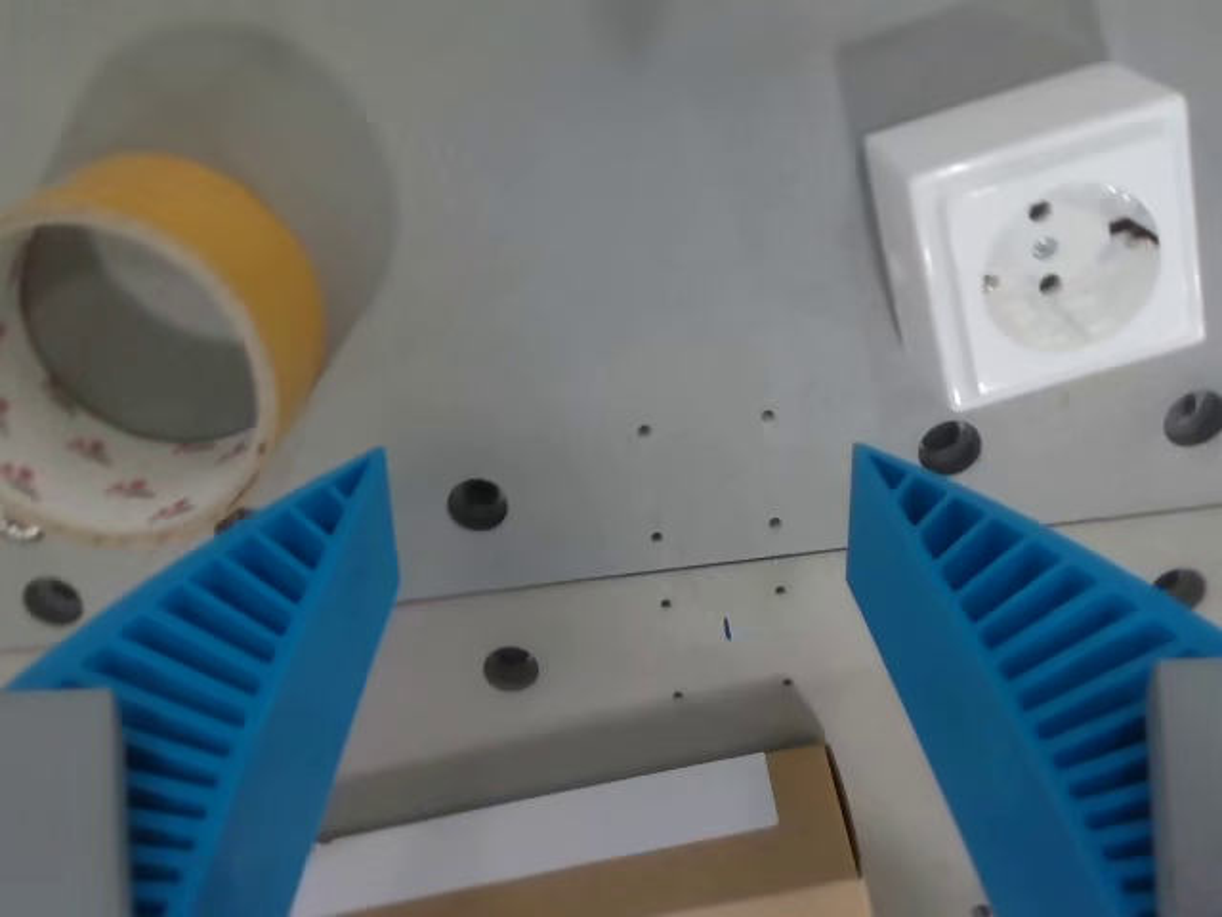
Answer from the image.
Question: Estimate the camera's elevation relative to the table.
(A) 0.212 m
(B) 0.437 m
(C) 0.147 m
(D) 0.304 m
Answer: D

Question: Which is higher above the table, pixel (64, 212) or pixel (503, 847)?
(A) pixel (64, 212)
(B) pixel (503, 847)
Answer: A

